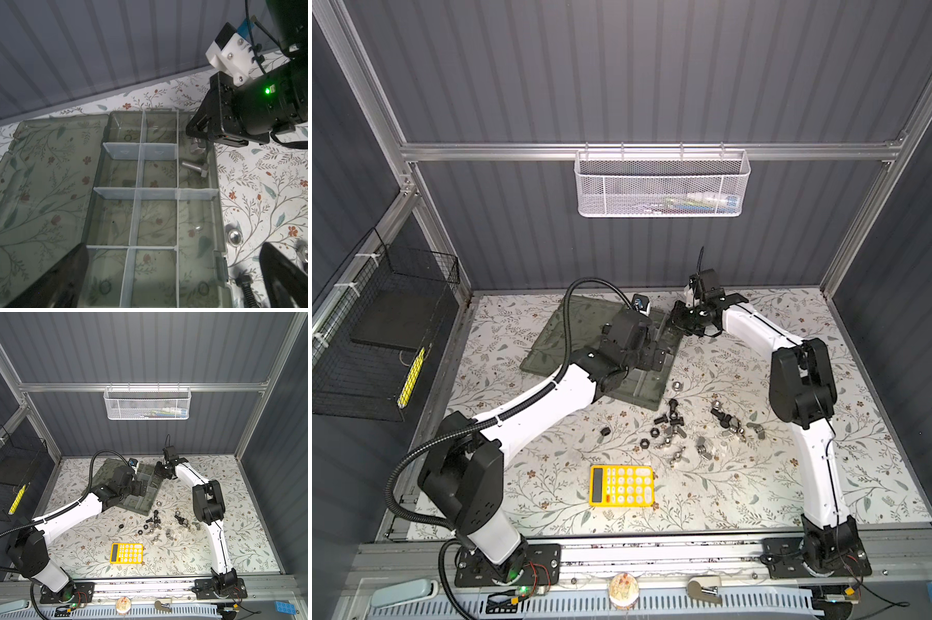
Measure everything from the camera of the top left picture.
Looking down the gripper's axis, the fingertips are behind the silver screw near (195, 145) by 26 cm.
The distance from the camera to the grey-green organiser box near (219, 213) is 27 cm.
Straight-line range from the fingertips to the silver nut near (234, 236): 23 cm.
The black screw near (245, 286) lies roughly 21 cm from the fingertips.
